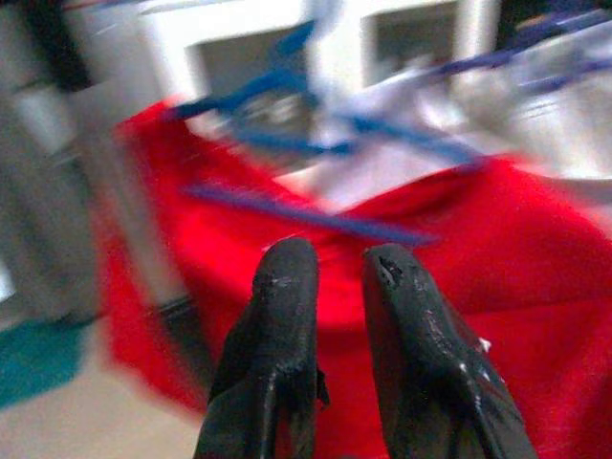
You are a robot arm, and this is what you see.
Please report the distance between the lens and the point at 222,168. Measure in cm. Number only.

26.4

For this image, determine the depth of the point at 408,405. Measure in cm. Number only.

6.5

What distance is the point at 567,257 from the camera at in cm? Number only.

17.9

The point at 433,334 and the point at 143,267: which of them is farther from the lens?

point at 143,267

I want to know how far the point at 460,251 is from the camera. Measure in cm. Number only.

18.9

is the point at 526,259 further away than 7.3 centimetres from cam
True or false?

True.

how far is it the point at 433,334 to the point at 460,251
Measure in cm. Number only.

13.8

